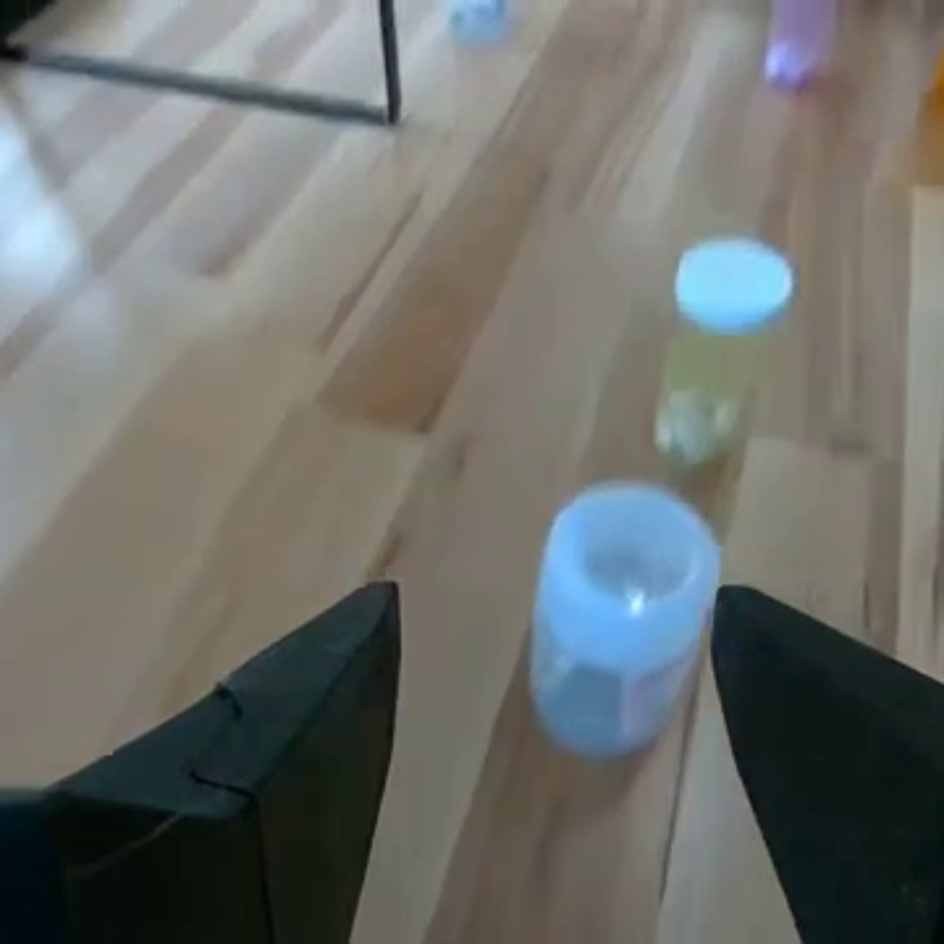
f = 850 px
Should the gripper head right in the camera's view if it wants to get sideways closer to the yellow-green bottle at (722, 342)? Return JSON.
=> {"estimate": "yes"}
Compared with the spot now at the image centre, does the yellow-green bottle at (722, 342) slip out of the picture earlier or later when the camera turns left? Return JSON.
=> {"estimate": "earlier"}
